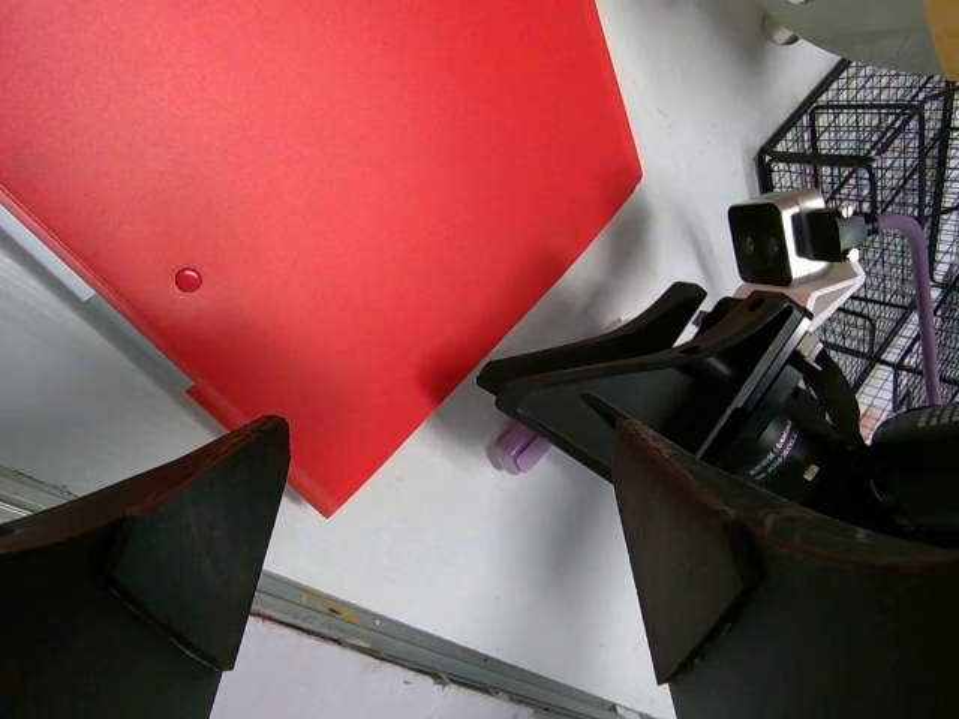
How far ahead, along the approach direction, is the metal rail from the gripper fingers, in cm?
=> 0.9 cm
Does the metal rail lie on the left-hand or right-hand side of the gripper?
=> left
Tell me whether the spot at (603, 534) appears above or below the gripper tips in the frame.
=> below
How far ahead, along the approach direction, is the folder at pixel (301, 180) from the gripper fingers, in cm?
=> 9.7 cm
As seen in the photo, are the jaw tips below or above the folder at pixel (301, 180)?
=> below
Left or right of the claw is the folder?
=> left
